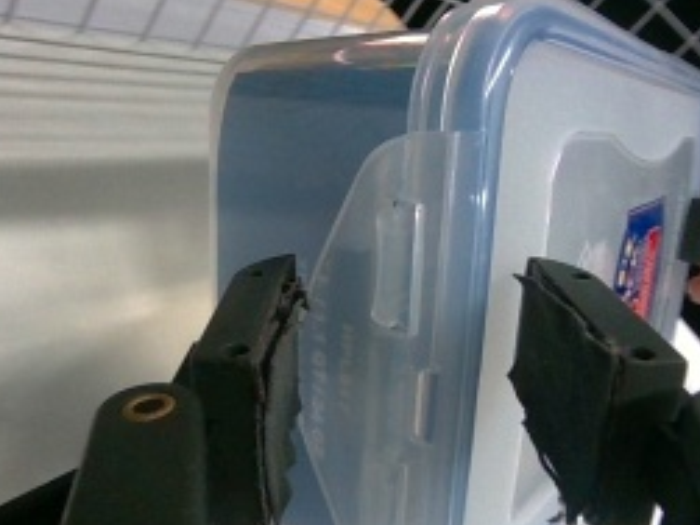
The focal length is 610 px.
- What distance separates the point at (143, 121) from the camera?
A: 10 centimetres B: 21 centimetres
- B
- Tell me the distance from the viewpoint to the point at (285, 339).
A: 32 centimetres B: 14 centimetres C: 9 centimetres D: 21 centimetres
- C
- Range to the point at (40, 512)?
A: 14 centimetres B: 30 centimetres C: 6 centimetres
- C
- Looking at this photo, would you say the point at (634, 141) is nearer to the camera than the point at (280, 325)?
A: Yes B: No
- B
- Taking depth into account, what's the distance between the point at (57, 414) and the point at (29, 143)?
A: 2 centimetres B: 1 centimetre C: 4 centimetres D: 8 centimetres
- D
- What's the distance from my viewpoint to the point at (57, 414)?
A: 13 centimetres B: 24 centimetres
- A
